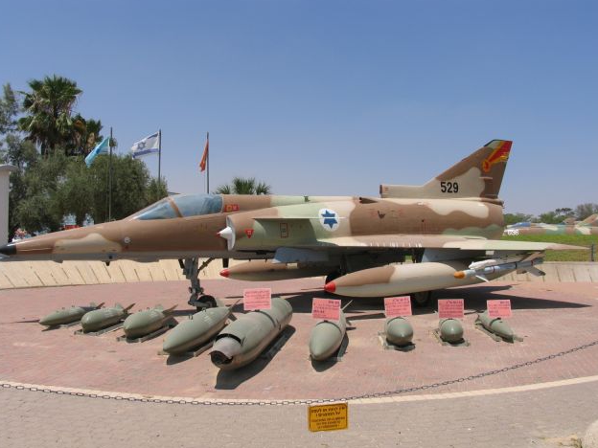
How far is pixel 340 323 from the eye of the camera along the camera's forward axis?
8.27 metres

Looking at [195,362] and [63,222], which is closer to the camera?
[195,362]

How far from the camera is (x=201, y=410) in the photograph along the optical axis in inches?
202

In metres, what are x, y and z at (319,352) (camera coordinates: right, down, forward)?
(0.32, 1.99, 6.87)

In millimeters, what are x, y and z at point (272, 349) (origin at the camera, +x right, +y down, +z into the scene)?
(-468, 2240, 7909)

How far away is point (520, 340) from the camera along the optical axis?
855 cm

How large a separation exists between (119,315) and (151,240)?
1.93 m

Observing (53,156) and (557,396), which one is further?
(53,156)

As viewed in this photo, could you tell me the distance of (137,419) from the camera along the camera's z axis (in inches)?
193

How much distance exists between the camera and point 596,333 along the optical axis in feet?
30.0

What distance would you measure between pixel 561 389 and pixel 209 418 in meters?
4.39

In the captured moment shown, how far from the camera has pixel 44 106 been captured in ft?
129

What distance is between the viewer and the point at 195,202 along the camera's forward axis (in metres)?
11.7

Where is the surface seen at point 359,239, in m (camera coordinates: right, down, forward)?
(1.73, 0.45, 12.63)

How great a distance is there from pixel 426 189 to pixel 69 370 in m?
12.1

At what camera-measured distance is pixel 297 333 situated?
9357mm

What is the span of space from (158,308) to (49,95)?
122 ft

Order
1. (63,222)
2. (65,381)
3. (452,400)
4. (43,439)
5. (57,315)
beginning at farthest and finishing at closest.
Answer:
(63,222) > (57,315) > (65,381) > (452,400) > (43,439)

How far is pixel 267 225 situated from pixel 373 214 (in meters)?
3.38

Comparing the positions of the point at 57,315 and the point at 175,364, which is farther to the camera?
the point at 57,315

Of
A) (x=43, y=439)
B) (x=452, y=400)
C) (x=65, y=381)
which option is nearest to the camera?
(x=43, y=439)

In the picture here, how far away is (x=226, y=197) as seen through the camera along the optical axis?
40.0 ft

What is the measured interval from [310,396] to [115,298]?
10.9 m
